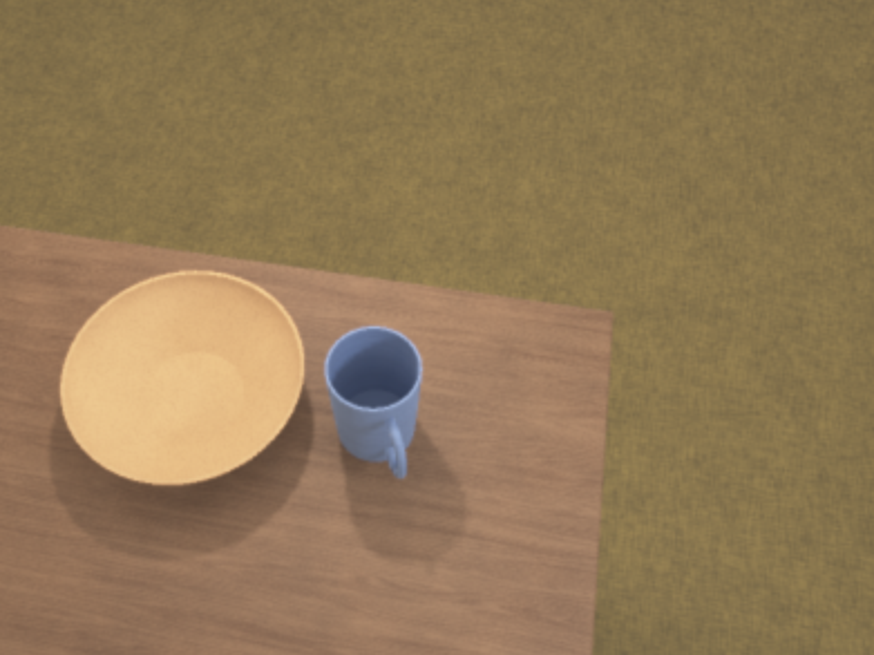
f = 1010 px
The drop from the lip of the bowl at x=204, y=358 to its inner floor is 58mm.
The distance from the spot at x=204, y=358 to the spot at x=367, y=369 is 192mm.
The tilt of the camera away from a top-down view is 32°.
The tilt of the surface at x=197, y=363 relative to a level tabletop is 1°.
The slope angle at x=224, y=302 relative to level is 43°.
